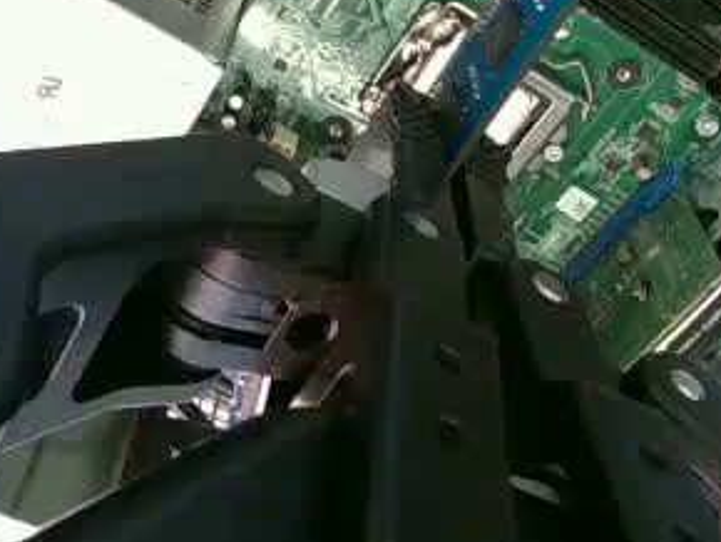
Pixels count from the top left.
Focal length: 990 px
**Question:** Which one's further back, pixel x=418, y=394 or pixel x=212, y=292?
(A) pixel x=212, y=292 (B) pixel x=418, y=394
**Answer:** A

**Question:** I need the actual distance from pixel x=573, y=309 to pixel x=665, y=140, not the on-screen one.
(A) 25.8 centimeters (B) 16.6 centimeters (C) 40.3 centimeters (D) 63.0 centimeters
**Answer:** A

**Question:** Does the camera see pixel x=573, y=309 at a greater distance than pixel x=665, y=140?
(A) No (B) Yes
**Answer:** A

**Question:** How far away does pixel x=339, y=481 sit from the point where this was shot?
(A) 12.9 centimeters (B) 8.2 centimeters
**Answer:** B

